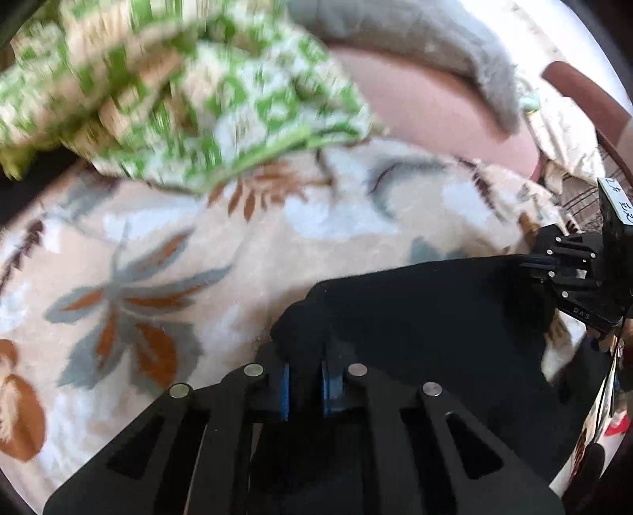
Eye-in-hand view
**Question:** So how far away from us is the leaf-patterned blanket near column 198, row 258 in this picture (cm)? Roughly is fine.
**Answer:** About 16 cm.

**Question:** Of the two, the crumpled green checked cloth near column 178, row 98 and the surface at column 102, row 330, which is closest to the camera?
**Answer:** The surface at column 102, row 330.

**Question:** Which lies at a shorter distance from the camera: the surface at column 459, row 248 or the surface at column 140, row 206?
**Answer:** The surface at column 140, row 206.

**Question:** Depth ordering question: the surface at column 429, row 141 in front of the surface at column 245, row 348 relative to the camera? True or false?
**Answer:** False.

